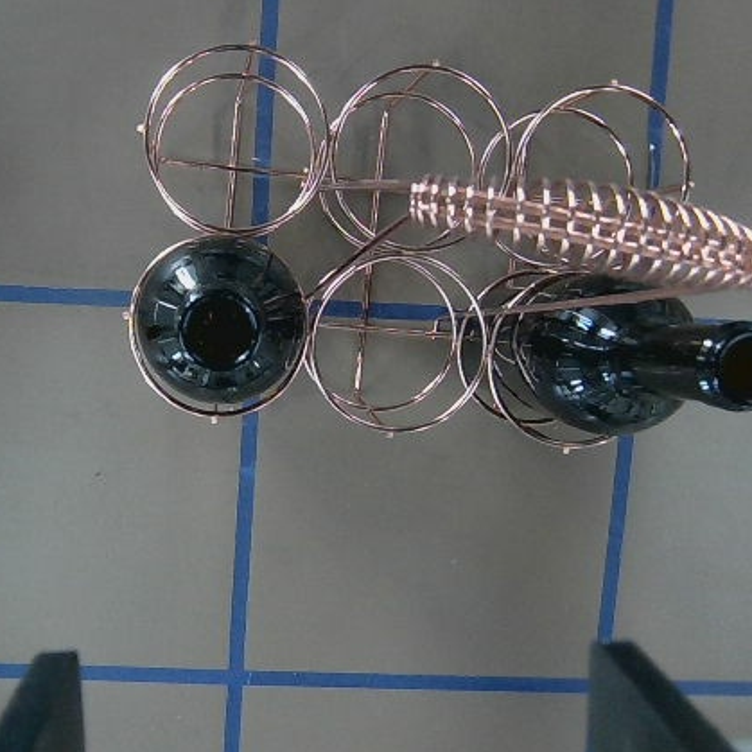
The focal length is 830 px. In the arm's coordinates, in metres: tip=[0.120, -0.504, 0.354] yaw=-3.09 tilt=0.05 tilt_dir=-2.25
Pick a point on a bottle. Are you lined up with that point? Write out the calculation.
Bottle: pixel (609, 370)
Spot straight below the gripper: (270, 419)
Offset right in the picture: about 0.133 m
Offset up in the picture: about 0.040 m
Picture right, in the arm's axes = (cos(yaw), sin(yaw)) = (cos(-3.09), sin(-3.09)) = (-0.999, -0.052)
Picture up, in the arm's axes = (-sin(yaw), cos(yaw)) = (0.052, -0.999)
Move = offset right * picture right + offset up * picture up = 0.133 * (-0.999, -0.052) + 0.040 * (0.052, -0.999) = (-0.131, -0.047) m
New position = tip + move = (0.120, -0.504) + (-0.131, -0.047) = (-0.011, -0.551) m
Distance to move = sqrt((-0.131)^2 + (-0.047)^2) = 0.139 m
Lined up (within 0.02 m)? 0.139 >= 0.02, so no
